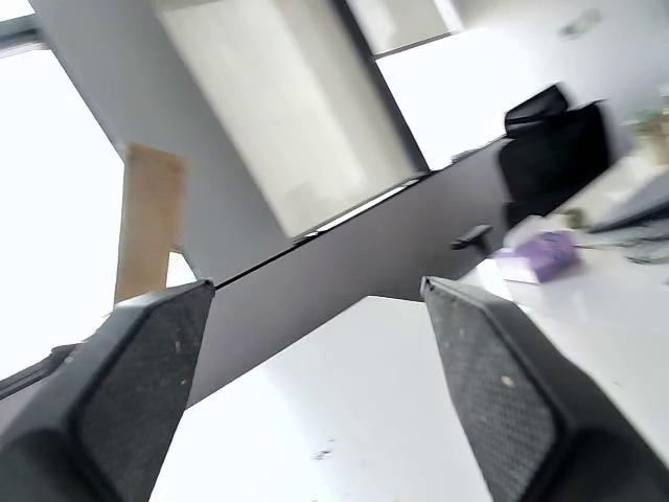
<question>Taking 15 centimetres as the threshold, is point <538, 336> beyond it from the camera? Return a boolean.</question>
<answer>false</answer>
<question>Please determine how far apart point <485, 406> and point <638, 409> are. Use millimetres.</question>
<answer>367 millimetres</answer>
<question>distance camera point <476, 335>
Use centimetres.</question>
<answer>7.1 centimetres</answer>
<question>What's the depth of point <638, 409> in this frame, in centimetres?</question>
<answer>30.0 centimetres</answer>
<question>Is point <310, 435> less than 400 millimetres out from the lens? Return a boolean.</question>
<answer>false</answer>
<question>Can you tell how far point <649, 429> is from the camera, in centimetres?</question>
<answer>28.0 centimetres</answer>
